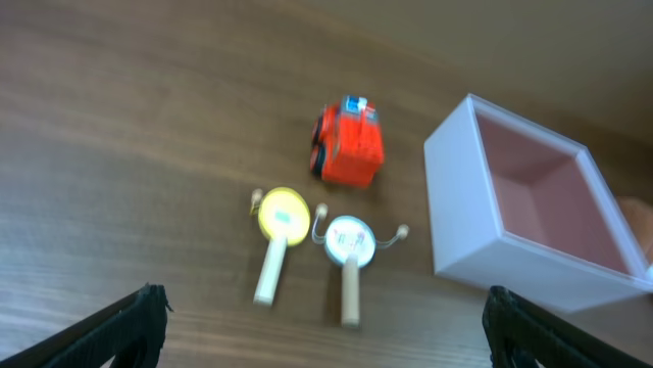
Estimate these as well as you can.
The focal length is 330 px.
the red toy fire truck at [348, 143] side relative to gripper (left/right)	right
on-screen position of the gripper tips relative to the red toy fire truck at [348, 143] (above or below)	below
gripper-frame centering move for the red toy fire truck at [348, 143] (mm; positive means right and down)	(20, 29)
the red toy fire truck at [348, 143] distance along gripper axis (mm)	222
